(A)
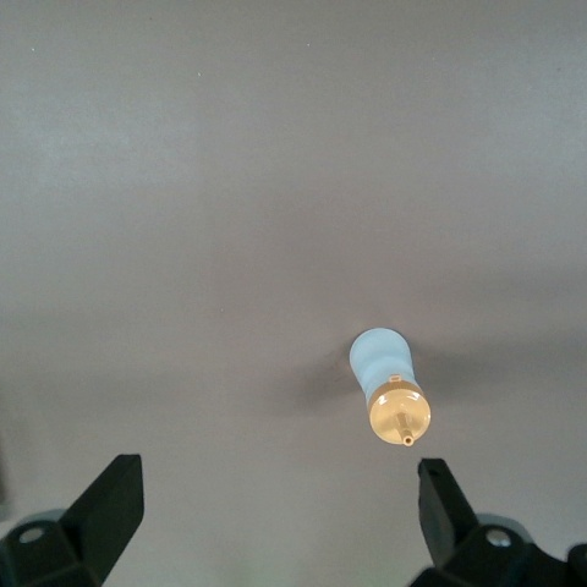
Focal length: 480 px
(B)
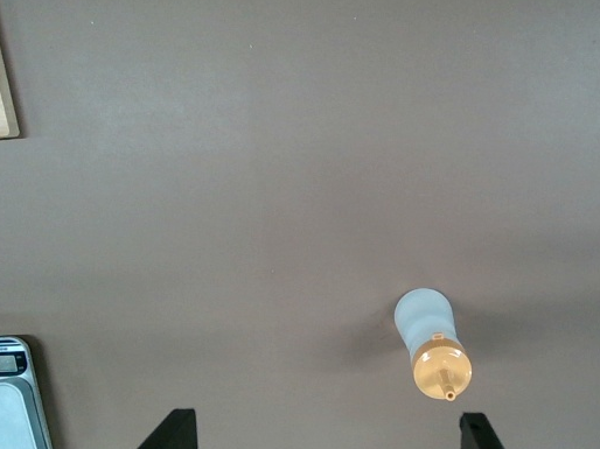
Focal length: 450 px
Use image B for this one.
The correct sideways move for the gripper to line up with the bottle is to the right.
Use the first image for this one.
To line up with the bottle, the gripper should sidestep right.
